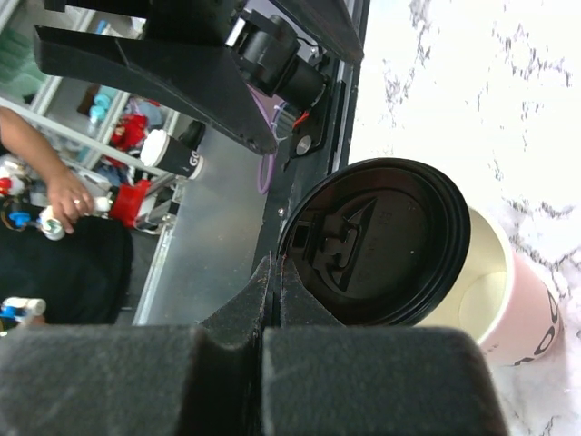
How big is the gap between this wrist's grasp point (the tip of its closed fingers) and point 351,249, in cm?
3.6

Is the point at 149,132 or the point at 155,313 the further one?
the point at 149,132

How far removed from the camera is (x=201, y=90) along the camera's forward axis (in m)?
0.19

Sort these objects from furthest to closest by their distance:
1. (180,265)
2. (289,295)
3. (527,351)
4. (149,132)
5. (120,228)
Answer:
(149,132)
(120,228)
(180,265)
(527,351)
(289,295)

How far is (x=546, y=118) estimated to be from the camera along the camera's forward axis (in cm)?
27.0

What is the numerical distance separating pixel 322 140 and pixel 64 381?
1.547ft

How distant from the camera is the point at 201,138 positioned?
0.92 meters

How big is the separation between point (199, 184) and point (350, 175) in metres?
0.70

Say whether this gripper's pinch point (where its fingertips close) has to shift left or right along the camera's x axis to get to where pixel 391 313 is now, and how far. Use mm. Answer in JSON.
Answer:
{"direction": "right", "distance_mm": 52}

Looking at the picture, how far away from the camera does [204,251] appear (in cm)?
66.2

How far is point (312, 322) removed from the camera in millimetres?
82

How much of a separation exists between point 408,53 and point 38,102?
192.9cm

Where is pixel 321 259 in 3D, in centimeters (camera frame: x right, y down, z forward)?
(1.3, 1.7, 15.8)

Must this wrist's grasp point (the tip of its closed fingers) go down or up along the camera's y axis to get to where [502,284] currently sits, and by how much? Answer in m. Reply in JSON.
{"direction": "down", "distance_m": 0.027}

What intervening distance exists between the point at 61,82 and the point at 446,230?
2.25m

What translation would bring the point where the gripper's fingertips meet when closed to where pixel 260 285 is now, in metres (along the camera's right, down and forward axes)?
(-0.004, 0.001, -0.039)

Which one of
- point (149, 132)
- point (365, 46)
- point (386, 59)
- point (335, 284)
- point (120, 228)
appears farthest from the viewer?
point (149, 132)

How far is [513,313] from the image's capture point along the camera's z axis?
6.00 inches

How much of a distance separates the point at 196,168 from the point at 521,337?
0.78 m

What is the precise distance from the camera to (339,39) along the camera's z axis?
0.460 ft

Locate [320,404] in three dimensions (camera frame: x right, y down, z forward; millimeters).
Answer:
(2, 15, 29)

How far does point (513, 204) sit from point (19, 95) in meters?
2.19

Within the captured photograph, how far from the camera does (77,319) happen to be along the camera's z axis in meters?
0.86

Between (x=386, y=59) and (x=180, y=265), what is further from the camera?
(x=180, y=265)

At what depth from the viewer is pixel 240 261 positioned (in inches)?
21.54

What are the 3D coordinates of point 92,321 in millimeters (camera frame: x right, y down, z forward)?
(-499, 251, 877)

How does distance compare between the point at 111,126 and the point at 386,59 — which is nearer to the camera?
the point at 386,59
